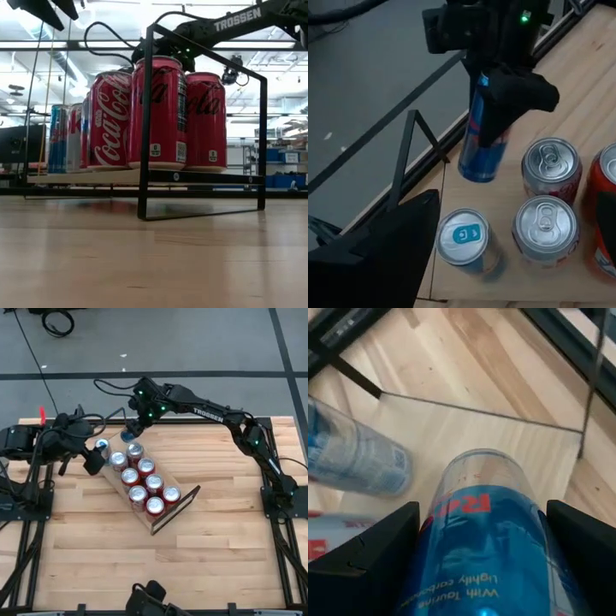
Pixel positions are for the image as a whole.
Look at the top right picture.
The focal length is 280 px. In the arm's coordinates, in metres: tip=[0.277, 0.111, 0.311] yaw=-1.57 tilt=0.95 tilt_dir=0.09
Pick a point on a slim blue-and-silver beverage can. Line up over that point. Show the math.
Slim blue-and-silver beverage can: at (474, 136)
Spot straight below the gripper: (530, 299)
Gap right in the picture ~ -0.050 m
Gap up in the picture ~ 0.144 m
Picture right, in the arm's axes = (cos(yaw), sin(yaw)) = (cos(-1.57), sin(-1.57)) = (0.001, -1.000)
Picture up, in the arm's axes = (-sin(yaw), cos(yaw)) = (1.000, 0.001)
Move = gap right * picture right + gap up * picture up = -0.050 * (0.001, -1.000) + 0.144 * (1.000, 0.001) = (0.144, 0.050) m
Target = tip + move = (0.277, 0.111) + (0.144, 0.050) = (0.421, 0.161) m
Distance to move = sqrt(0.144**2 + 0.050**2) = 0.152 m
Lined up to begin with (within 0.02 m)? 0.152 >= 0.02, so no
